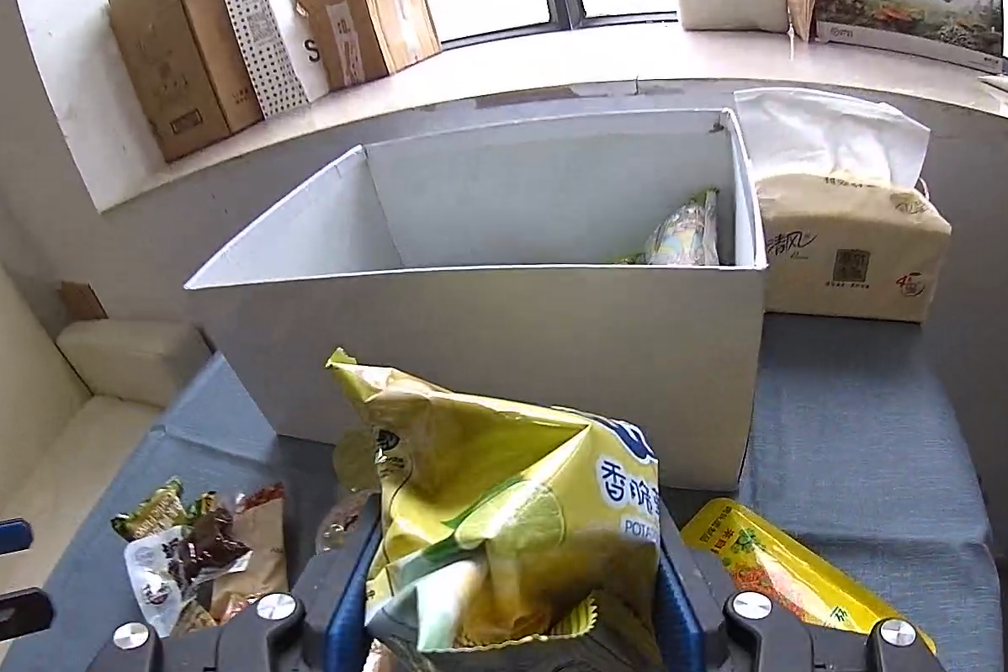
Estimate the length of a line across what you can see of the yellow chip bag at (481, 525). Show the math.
True span ≈ 5.2 cm
Edge pixels: (383, 531), (658, 517)
Span in the image = √((658 − 383)² + (531 − 517)²) = 275 px
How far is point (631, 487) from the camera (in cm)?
9.4
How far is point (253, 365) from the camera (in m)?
0.27
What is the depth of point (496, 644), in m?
0.08
